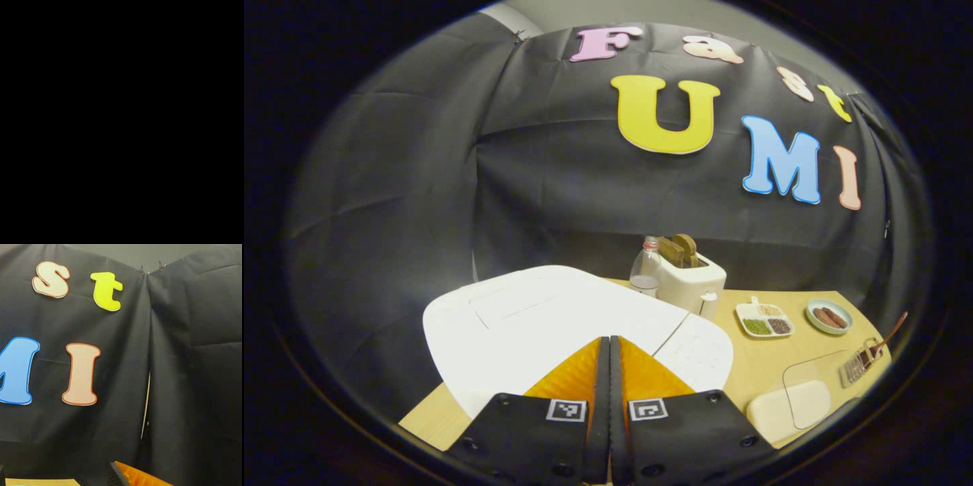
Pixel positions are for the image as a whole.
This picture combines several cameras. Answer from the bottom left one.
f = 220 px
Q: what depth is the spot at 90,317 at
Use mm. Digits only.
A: 980
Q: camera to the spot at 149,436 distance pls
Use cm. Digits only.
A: 93.1
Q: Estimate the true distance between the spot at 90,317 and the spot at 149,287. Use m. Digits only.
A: 0.550
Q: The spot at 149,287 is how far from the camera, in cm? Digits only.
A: 127.9
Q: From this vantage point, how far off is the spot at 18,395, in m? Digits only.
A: 0.722
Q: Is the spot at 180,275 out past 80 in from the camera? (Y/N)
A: N
